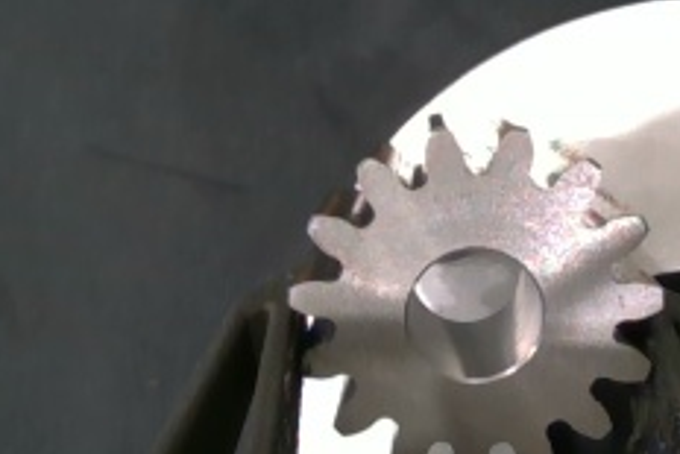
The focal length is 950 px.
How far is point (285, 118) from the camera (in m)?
0.169
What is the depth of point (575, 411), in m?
0.109
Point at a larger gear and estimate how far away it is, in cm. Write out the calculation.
Location: (426, 352)
Opposite edges: (445, 441), (513, 126)
Apparent size = sqrt((513 - 445)^2 + (441 - 126)^2) = 322 px
True size: about 3.6 cm
Depth = focal length * true size / apparent size = 950 * 3.6 / 322 = 10.6 cm
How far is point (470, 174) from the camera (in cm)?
10.3
